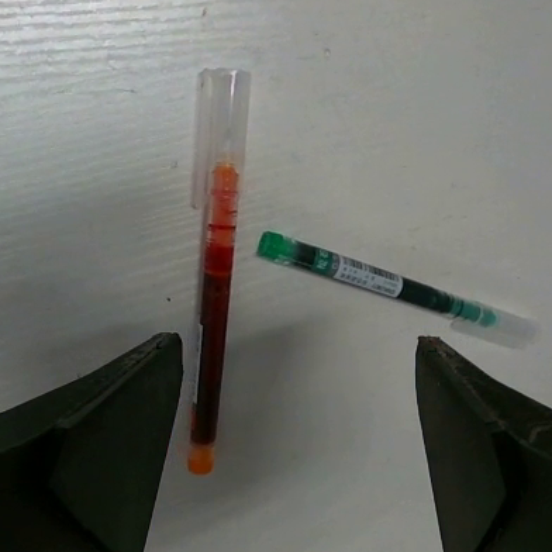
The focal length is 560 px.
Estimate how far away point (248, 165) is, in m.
0.187
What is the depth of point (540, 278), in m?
0.257
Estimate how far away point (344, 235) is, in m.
0.209
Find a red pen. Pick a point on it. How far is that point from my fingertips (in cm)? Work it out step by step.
Where the fingertips would meet: pixel (296, 348), depth ≈ 14.9 cm
Red pen: pixel (224, 89), depth ≈ 17.6 cm
Ahead = object depth − fingertip depth = 17.6 − 14.9 = 2.7 cm
Right of the fingertips ≈ -2.4 cm
Down from the fingertips ≈ -7.9 cm
Distance = √(ahead² + right² + down²) = √(2.7² + (-2.4)² + (-7.9)²) = 8.7 cm
